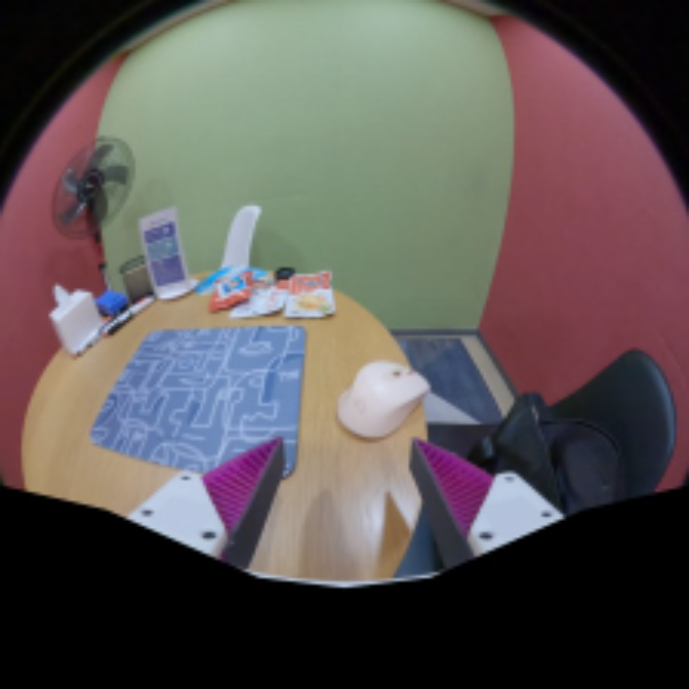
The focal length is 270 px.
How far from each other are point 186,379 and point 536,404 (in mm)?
557

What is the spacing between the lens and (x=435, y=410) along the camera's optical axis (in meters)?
1.21

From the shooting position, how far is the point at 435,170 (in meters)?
1.04

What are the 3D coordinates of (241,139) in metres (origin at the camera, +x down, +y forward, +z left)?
(-0.926, 0.884, 0.471)

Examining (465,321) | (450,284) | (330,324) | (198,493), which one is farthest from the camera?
(465,321)

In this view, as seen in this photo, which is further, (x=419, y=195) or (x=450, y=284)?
(x=450, y=284)

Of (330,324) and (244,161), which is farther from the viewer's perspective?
(244,161)

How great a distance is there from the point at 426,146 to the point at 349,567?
1420mm

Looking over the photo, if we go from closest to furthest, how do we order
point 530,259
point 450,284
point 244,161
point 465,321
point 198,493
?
point 198,493 < point 244,161 < point 530,259 < point 450,284 < point 465,321

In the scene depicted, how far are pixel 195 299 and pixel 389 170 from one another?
40.68 inches

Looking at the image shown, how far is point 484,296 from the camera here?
1.50 m

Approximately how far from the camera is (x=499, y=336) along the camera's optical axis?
4.572 ft

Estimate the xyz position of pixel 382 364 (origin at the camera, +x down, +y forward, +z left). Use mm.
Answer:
(23, 300, -43)

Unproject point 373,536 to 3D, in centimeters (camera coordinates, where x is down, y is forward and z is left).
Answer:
(16.6, 18.6, -2.5)

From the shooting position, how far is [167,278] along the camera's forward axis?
48.7 centimetres

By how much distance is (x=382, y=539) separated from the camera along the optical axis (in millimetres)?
183

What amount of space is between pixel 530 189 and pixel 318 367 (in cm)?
135.6

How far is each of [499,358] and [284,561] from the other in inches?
61.39

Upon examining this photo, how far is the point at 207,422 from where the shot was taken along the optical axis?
269 mm

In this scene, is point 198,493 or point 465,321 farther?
point 465,321

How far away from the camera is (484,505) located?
7.6 cm

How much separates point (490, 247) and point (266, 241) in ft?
4.00

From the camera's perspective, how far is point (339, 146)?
96.3 centimetres
